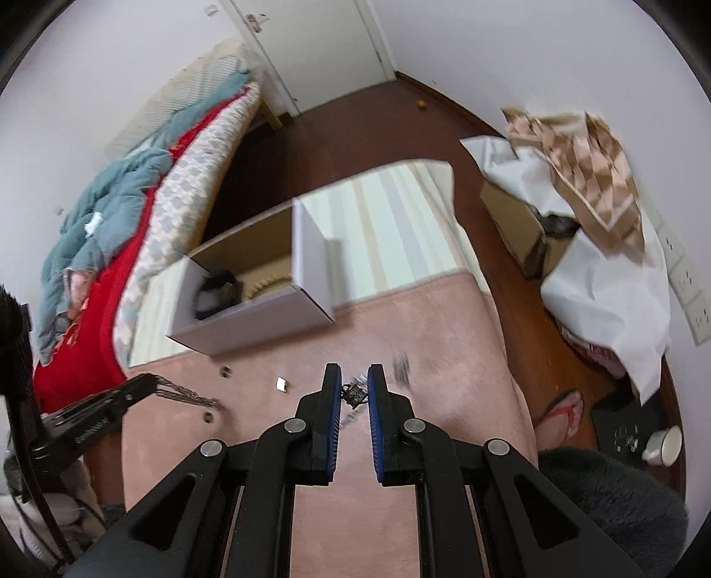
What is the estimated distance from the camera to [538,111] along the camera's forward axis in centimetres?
54.9

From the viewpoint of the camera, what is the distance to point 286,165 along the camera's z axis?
1415 millimetres

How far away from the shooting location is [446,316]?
0.238 metres

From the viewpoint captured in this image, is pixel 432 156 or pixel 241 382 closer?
pixel 241 382

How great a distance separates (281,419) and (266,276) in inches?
7.13

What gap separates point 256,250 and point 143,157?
0.923 m

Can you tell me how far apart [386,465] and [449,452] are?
17 mm

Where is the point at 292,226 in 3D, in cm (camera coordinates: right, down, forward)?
(-7.2, -8.9, 30.9)

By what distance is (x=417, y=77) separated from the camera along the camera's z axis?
4.482ft

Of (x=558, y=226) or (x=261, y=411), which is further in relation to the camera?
(x=558, y=226)

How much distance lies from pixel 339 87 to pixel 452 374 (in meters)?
2.389

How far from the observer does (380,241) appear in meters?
0.305

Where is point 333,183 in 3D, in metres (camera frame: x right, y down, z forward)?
(-0.091, -0.533, 1.152)

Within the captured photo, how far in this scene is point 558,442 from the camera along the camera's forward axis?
0.410m

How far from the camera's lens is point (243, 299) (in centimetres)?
33.8

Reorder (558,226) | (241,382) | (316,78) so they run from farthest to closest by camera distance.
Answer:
(316,78) > (558,226) > (241,382)

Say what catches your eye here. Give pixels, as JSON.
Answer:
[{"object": "white cup", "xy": [662, 445]}, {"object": "thin silver necklace", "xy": [186, 394]}]

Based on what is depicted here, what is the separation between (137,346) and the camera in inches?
15.58
